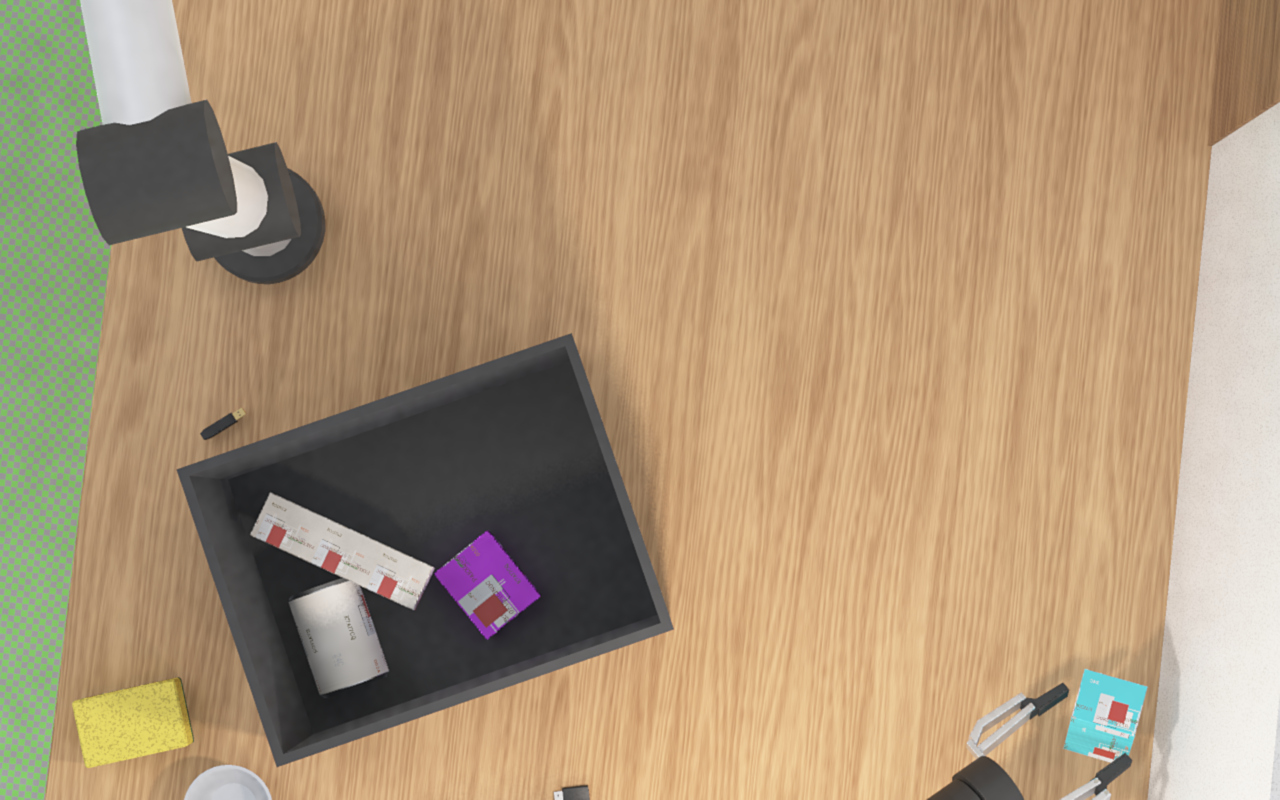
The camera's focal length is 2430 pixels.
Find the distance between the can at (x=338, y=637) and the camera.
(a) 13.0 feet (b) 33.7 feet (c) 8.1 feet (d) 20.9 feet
c
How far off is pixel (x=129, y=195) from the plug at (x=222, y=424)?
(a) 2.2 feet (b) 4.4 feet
a
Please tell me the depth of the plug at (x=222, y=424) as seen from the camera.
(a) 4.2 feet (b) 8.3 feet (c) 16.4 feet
b
